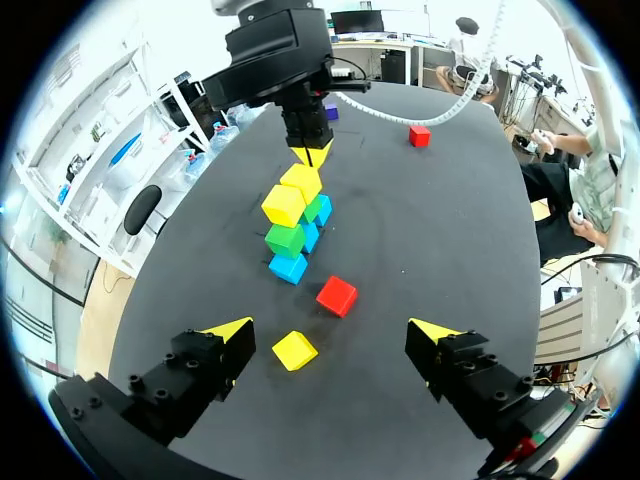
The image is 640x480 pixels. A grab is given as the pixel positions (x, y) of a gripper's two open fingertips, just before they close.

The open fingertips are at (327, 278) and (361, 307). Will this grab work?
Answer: Yes

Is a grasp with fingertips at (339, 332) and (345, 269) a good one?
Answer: Yes

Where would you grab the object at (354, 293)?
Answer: [[318, 288], [359, 312]]

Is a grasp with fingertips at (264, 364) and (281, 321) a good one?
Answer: No

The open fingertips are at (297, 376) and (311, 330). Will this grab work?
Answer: Yes

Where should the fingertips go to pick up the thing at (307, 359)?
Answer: [[280, 365], [317, 336]]

